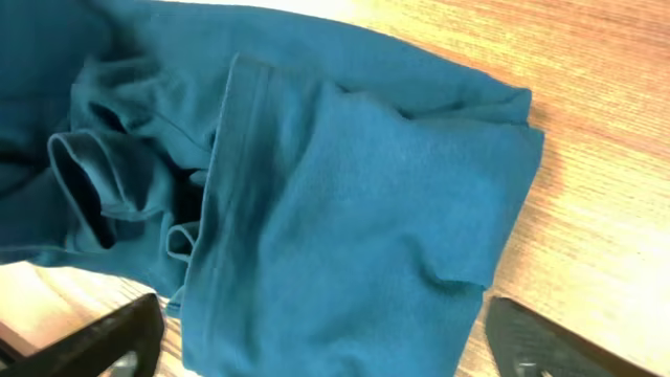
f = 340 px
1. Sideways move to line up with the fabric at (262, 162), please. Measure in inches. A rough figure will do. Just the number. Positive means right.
-2
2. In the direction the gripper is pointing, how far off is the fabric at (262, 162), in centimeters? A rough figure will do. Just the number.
13
